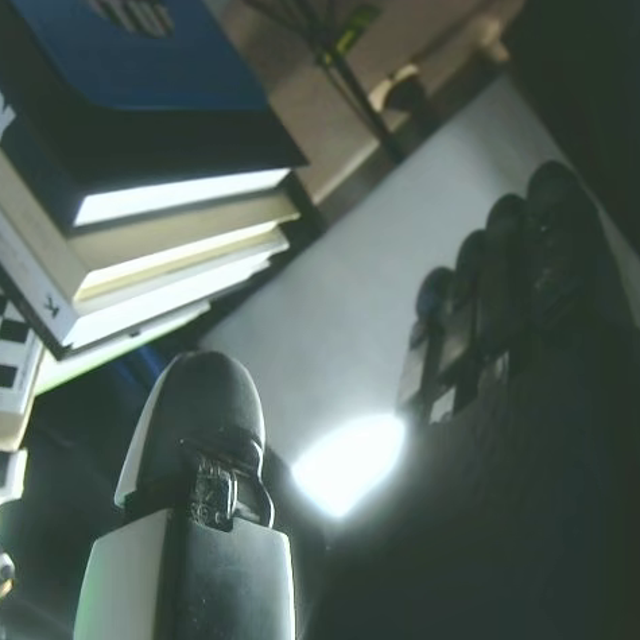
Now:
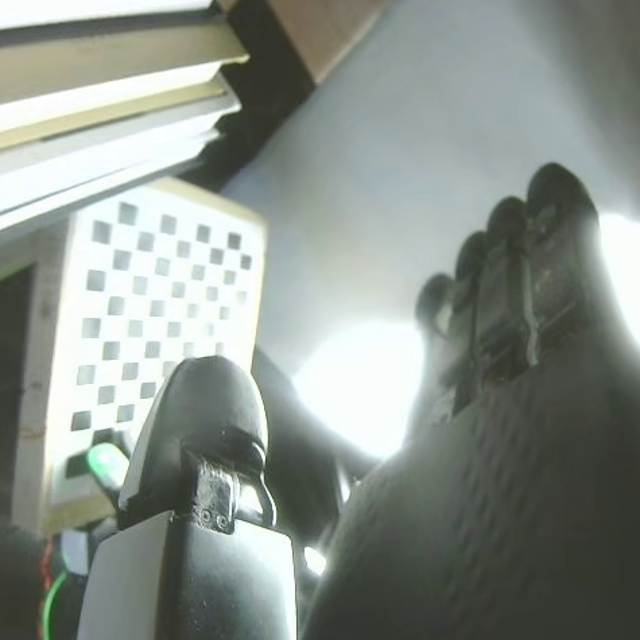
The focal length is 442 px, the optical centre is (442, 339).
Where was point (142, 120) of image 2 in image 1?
[226, 258]
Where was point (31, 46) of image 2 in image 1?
[175, 217]
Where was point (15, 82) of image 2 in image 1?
[167, 239]
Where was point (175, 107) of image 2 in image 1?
[246, 248]
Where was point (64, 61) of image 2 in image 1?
[192, 225]
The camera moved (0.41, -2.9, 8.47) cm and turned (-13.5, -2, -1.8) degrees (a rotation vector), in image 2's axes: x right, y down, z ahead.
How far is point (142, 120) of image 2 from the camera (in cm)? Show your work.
Same point in image 1: (226, 258)
Lens distortion: small
Corrected for the turn = (226, 258) rotated by (13.5, 2, 1.8) degrees = (234, 139)
Parallax in x = 234 - 142 = 92 px
Pixels from centre = 234 - 442 = -208 px
Depth = (focal length * move right - pixels from centre * move ahead) / parallax = (442 * 0.41 - (-208) * 8.47) / 92 = (181.22 - (-1761.76)) / 92 = 1942.98 / 92 = 21.1 cm
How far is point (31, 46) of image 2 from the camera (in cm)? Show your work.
Same point in image 1: (175, 217)
Lens distortion: too large to triangulate
Depth by eye ≈ 15.1 cm
